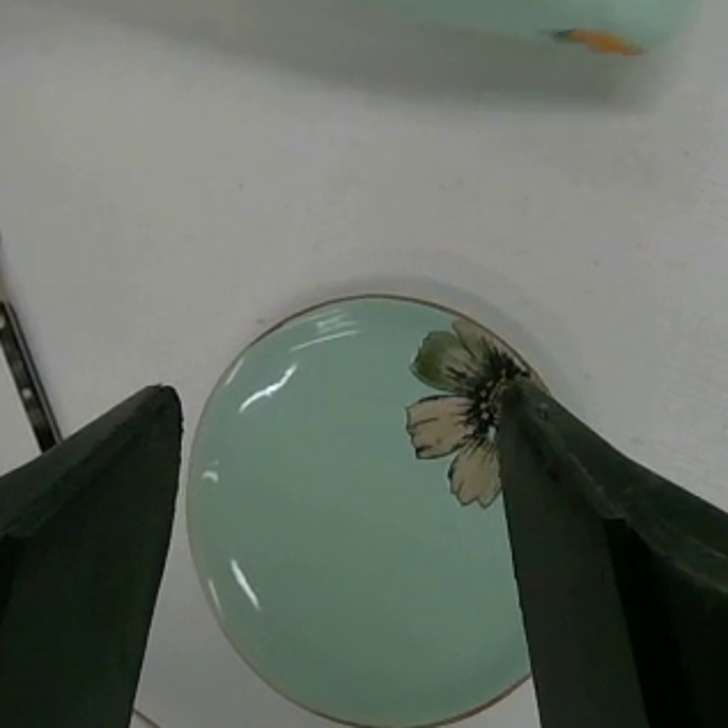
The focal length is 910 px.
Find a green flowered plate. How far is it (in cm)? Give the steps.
Pixel: (354, 529)
Endpoints: (352, 725), (369, 296)
Size in the image = √((369 − 352)² + (725 − 296)²) = 429 px
Actual size ≈ 20.2 cm
Depth = focal length × actual size ÷ size in the image = 910 × 20.2 ÷ 429 = 42.8 cm
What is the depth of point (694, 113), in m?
0.408
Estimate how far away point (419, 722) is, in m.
0.409
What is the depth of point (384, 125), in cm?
46.3
